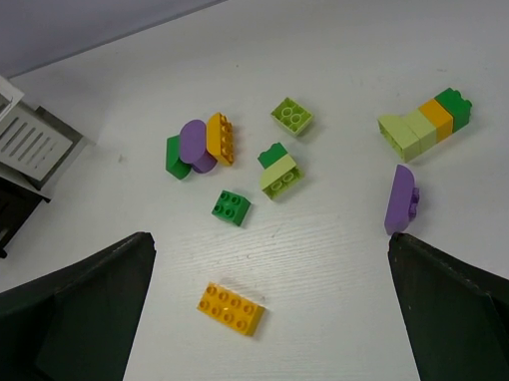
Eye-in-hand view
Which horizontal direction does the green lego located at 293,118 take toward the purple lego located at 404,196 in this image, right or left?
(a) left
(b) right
b
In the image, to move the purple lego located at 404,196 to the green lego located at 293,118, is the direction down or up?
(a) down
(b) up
b
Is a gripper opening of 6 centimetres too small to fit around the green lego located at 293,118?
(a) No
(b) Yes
a
